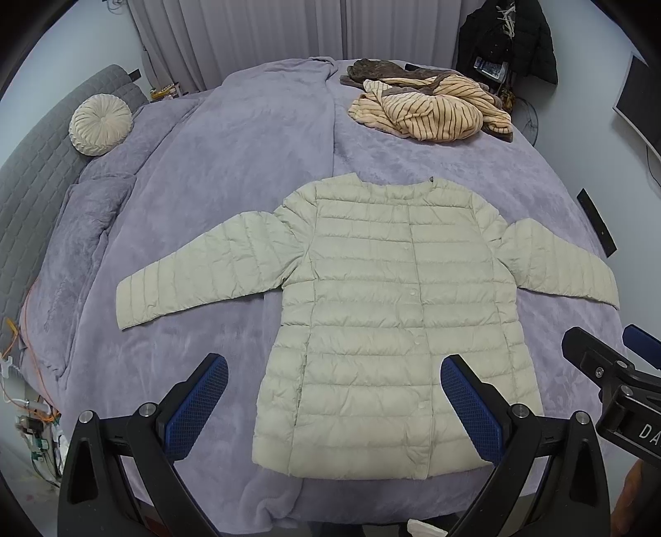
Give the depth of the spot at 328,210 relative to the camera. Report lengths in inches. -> About 18.0 inches.
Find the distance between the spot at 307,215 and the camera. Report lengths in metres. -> About 0.451 metres.
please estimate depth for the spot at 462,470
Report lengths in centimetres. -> About 23.8 centimetres.
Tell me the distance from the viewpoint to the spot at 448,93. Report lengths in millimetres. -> About 595 millimetres.
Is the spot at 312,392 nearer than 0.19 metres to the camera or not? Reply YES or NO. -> NO.
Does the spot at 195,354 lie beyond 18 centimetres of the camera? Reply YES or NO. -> YES.
